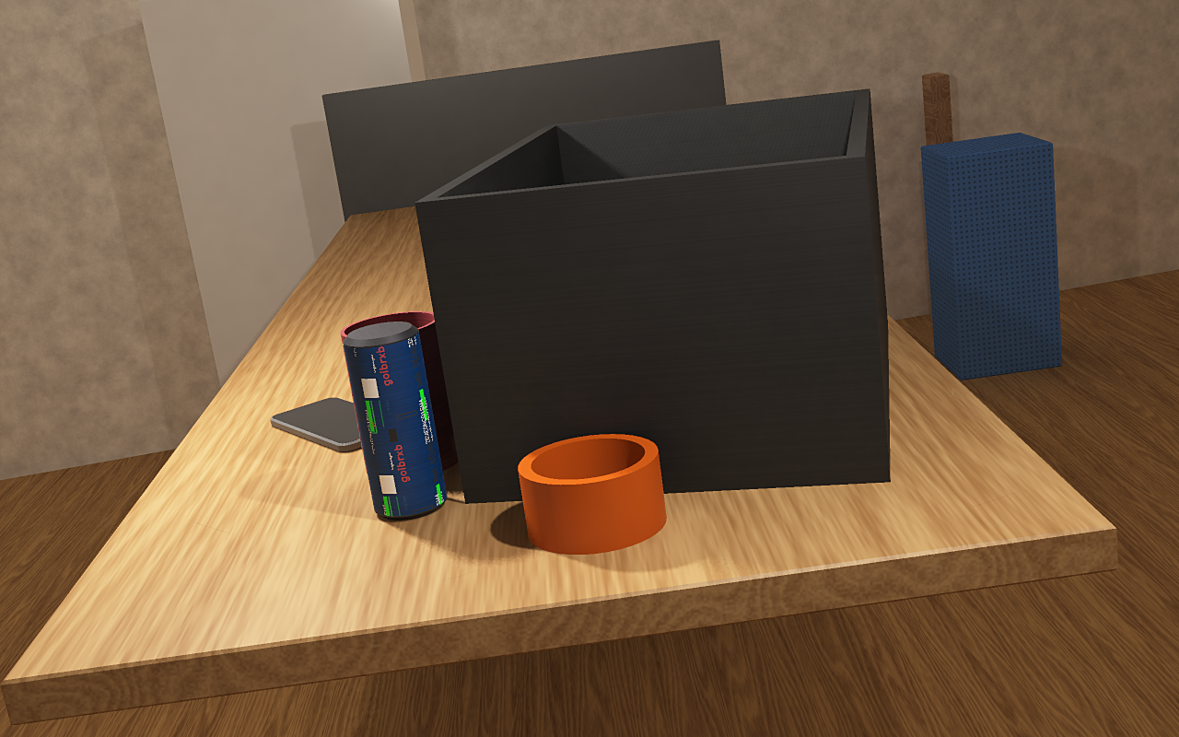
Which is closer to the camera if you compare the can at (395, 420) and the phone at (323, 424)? can
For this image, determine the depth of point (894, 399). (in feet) 3.6
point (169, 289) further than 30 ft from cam No.
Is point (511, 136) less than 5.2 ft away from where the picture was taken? No.
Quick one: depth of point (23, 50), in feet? 12.0
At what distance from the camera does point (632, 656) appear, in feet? 8.0
